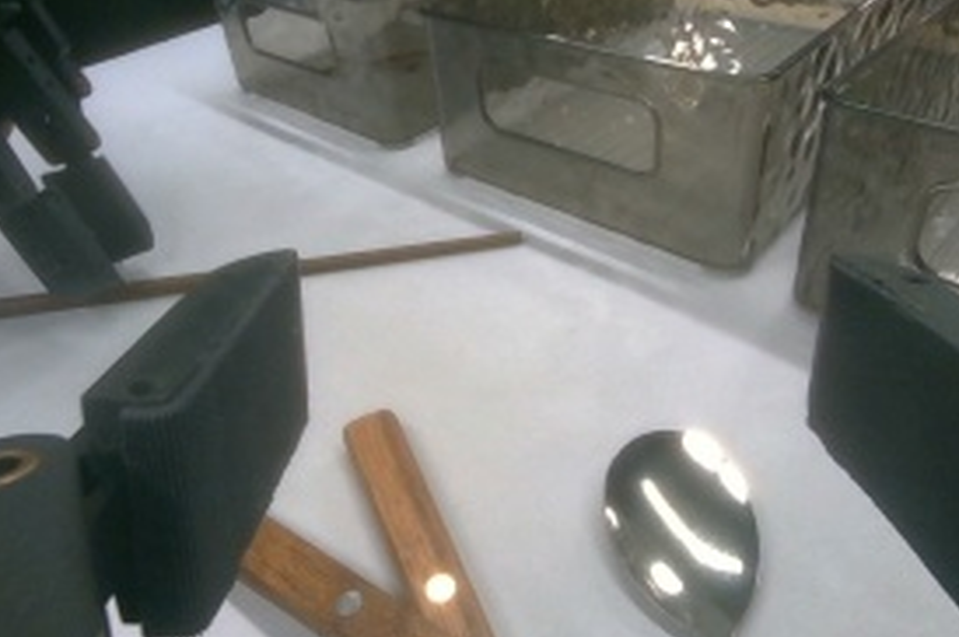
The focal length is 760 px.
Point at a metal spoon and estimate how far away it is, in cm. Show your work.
Position in the image: (684, 523)
Edges: (614, 547), (757, 547)
Size in pixels = 757 - 614 = 143 px
True size ≈ 3.4 cm
Depth = focal length * true size / size in pixels = 760 * 3.4 / 143 = 18.1 cm
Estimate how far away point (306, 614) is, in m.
0.166
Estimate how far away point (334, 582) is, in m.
0.171
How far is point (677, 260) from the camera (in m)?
0.288
